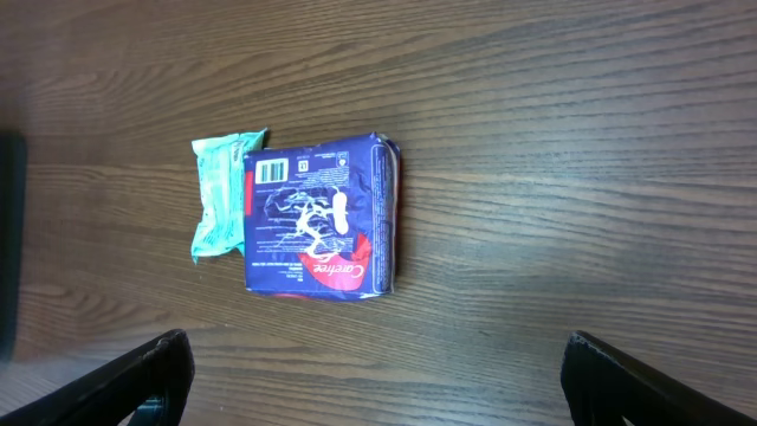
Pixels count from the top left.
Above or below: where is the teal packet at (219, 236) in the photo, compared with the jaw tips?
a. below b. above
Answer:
b
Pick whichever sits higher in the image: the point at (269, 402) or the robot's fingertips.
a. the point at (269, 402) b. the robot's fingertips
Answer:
b
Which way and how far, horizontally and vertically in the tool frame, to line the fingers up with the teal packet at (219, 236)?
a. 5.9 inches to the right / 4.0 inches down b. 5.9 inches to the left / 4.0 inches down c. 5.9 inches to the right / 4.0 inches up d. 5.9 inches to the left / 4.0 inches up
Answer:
b
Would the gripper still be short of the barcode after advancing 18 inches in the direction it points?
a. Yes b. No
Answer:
b
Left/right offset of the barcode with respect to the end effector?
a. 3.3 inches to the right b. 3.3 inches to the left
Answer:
b
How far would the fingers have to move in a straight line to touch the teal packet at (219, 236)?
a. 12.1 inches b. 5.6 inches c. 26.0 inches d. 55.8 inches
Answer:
a
